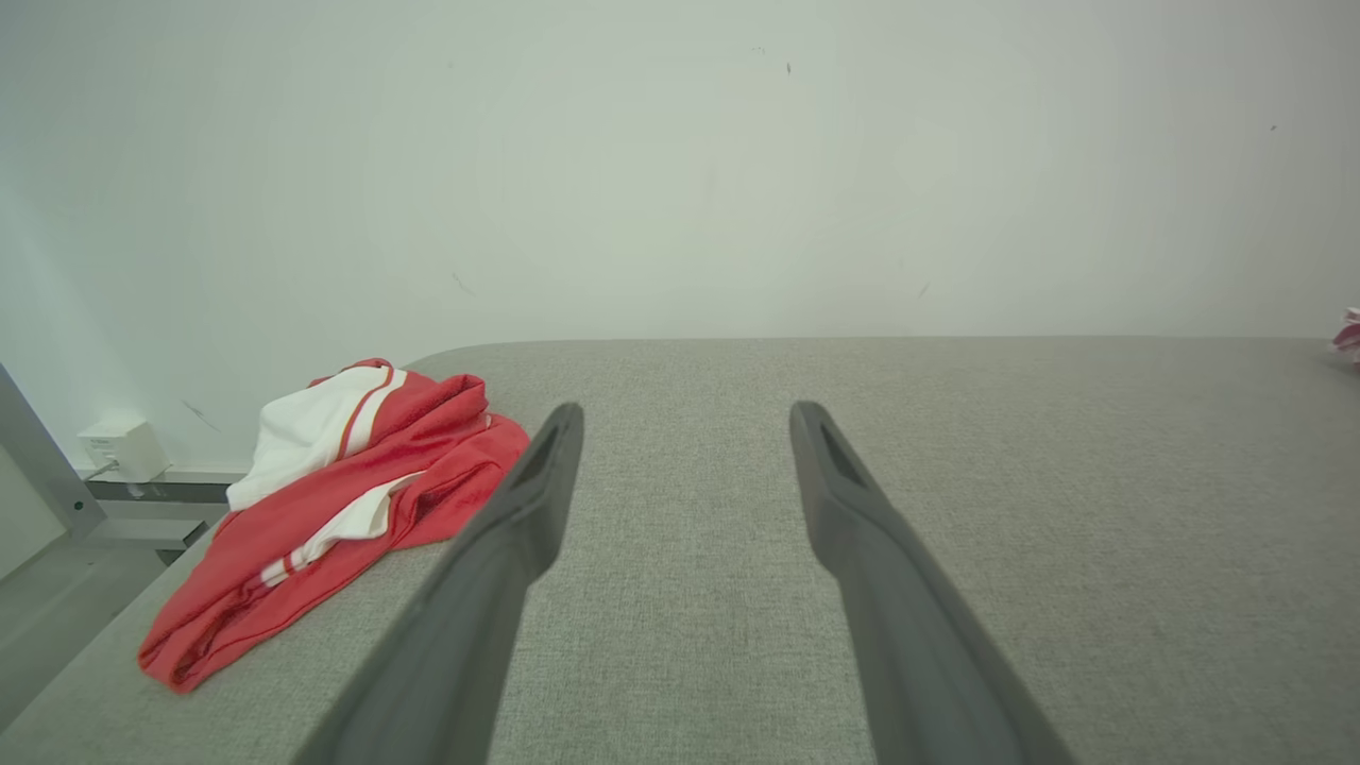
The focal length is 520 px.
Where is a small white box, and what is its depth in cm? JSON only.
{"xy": [122, 446], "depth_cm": 72.4}
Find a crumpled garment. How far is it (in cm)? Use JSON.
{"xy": [340, 499], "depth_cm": 26.9}
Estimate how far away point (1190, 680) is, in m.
0.190
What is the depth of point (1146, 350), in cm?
44.4
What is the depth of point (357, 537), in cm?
25.2
